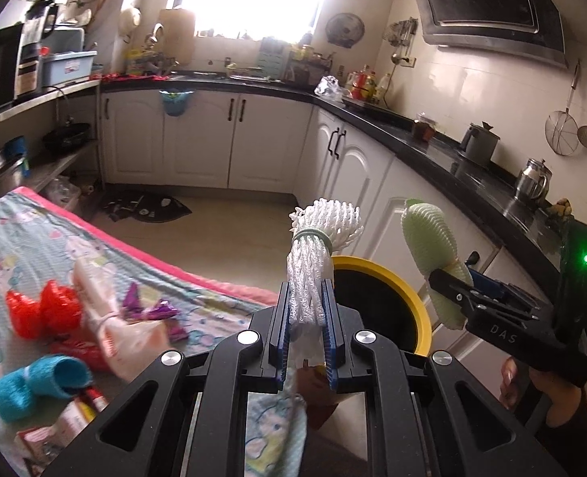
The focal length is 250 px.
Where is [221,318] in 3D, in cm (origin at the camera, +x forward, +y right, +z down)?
(27.6, -8.6, 9.5)

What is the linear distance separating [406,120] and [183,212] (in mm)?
1247

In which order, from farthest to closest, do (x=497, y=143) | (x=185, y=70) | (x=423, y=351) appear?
(x=185, y=70) > (x=497, y=143) > (x=423, y=351)

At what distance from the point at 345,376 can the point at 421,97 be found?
1.555 m

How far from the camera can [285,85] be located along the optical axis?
1329 mm

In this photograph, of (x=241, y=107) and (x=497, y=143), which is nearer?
(x=497, y=143)

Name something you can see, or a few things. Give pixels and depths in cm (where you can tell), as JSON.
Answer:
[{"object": "yellow-rimmed bin", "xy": [417, 303], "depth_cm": 42.8}, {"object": "green sleeve", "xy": [428, 237], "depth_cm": 18.3}, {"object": "patterned cloth", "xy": [40, 241]}, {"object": "red net", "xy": [45, 309]}, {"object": "white foam net sleeve", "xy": [323, 233]}, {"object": "pale bag", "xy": [122, 337], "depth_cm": 16.0}]

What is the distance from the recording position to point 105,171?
1.185 m

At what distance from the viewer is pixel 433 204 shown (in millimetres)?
468

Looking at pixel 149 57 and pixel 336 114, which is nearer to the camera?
pixel 336 114

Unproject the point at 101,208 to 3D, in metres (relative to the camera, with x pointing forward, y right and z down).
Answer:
(1.163, -1.158, -0.168)

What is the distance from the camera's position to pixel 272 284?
1087 mm

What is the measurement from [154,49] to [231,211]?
126.2cm

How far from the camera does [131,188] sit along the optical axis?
1.314 m

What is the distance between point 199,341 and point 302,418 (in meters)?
0.157

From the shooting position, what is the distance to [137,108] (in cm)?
102.4

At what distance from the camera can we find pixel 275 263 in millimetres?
1193

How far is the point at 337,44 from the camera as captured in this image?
4.660ft
